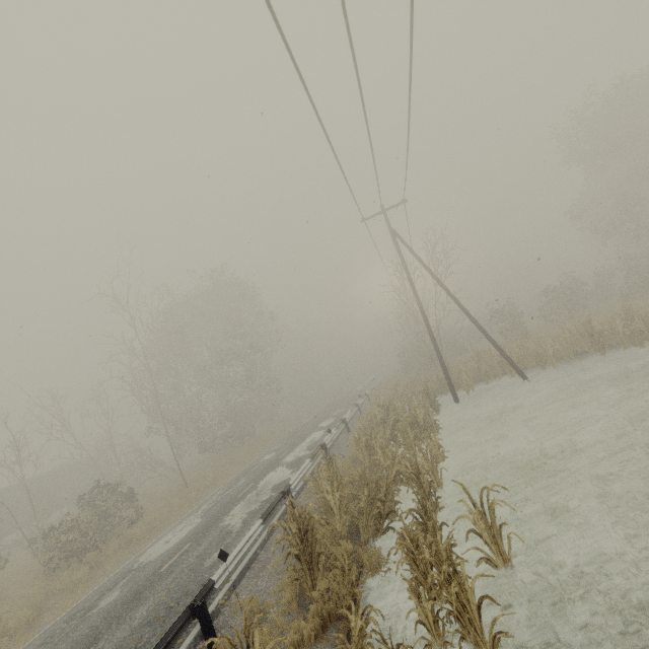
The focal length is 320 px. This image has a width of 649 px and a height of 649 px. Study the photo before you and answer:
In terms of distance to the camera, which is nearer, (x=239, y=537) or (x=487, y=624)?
(x=487, y=624)

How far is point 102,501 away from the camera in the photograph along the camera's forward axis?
58.9 ft

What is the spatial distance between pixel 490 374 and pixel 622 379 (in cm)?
776

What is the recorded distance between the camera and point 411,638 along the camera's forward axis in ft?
19.0

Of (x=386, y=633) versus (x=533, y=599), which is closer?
(x=533, y=599)

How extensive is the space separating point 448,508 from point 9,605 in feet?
62.0

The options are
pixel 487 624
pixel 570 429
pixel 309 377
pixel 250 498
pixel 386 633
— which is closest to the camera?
pixel 487 624

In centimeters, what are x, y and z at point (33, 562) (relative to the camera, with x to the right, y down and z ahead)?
(-1765, 1445, 1972)

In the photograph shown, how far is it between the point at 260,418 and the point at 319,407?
27.6ft

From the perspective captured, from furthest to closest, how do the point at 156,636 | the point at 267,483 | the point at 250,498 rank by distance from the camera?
the point at 267,483
the point at 250,498
the point at 156,636

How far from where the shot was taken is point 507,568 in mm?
6074

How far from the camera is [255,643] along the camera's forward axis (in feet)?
14.1

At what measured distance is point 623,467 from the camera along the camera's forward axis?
7.93 metres

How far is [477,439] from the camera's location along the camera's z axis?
1301 cm

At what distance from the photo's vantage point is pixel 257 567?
9086mm

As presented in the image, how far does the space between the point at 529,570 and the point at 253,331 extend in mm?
32660

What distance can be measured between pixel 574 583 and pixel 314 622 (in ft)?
15.1

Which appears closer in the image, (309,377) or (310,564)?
(310,564)

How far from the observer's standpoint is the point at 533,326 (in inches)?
1324
